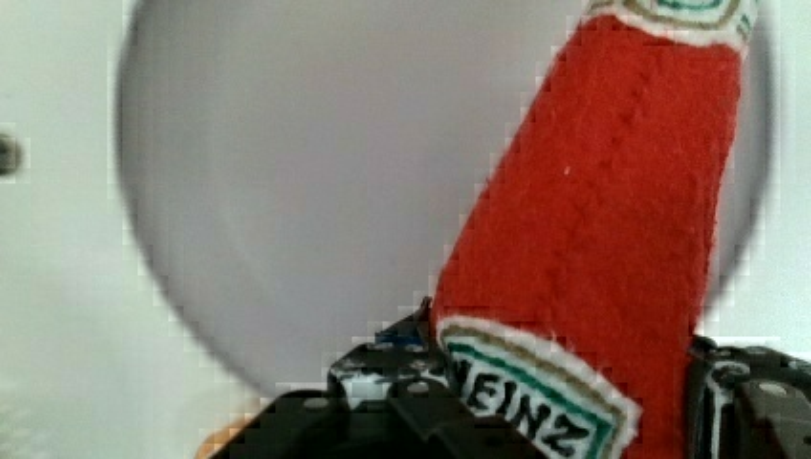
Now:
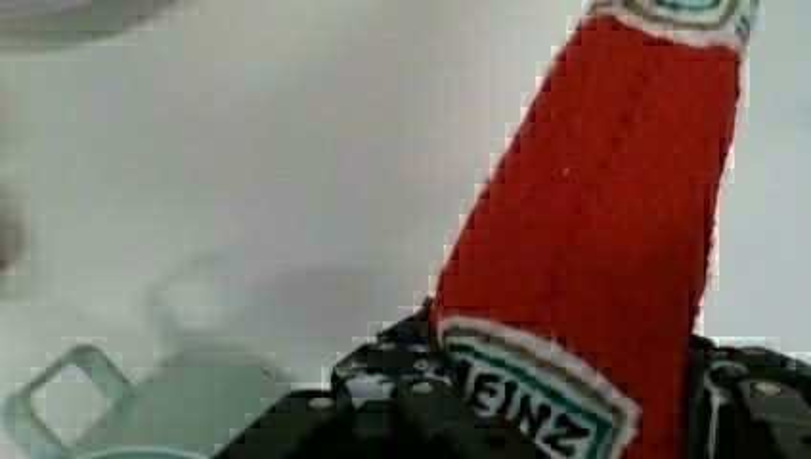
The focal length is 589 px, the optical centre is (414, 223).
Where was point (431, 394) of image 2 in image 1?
on the gripper
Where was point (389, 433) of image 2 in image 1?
on the gripper
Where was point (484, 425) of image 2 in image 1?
on the gripper
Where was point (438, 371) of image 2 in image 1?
on the gripper
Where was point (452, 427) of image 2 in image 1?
on the gripper
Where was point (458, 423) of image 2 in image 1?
on the gripper
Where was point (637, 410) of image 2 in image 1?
moved
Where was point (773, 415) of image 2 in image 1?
on the gripper
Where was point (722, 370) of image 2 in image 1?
on the gripper
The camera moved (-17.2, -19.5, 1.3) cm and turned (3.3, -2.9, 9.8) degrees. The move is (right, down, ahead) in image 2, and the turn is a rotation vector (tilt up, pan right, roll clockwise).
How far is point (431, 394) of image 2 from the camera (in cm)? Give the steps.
Match in image 1: it moves with the camera, so can't triangulate
Depth by eye ≈ 10.7 cm
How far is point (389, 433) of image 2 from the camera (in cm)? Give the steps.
Match in image 1: it moves with the camera, so can't triangulate
Depth by eye ≈ 10.5 cm
